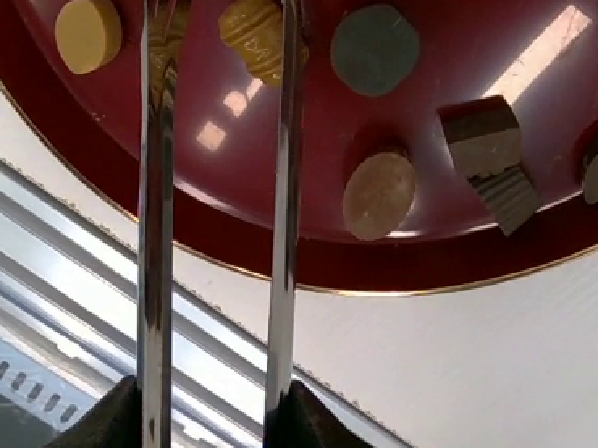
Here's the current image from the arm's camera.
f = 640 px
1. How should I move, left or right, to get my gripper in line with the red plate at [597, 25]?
right
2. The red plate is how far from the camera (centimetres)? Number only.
20.3
